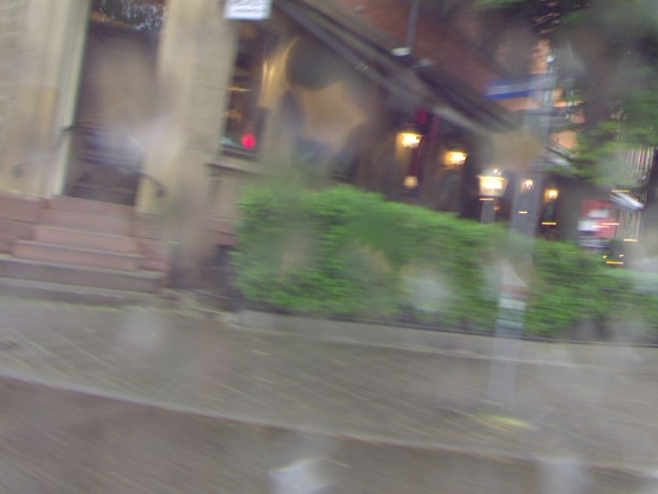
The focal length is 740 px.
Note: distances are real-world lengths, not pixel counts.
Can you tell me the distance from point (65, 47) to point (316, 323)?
475cm

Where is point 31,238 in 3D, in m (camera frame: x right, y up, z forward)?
(-3.56, 0.11, 9.78)

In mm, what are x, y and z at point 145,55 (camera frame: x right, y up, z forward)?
(-2440, 2509, 10538)

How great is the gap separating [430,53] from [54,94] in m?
7.95

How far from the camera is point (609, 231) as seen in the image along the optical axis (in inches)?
374

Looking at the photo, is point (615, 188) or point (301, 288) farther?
point (615, 188)

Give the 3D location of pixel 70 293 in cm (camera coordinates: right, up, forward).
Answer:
(-288, -49, 905)

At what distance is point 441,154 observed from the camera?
16.3 m

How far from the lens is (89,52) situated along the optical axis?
10.4 m

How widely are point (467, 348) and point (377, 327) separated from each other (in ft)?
3.70

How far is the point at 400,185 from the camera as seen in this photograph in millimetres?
14909

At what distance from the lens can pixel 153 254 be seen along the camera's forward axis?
9.83 m

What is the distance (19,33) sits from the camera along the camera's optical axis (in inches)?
387

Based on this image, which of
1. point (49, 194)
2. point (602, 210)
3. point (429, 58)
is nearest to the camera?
point (602, 210)

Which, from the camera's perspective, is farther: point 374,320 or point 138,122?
point 138,122

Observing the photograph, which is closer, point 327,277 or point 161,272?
point 327,277

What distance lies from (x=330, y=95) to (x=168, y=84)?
336 centimetres

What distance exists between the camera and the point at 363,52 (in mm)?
11907

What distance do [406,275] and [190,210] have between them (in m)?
3.14

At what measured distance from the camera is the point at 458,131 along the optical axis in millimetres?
9464

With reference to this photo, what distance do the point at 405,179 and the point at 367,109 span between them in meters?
1.97

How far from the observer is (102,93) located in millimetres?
10508

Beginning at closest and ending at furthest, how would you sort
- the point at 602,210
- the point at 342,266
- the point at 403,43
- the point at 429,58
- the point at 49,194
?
the point at 342,266 < the point at 602,210 < the point at 49,194 < the point at 403,43 < the point at 429,58
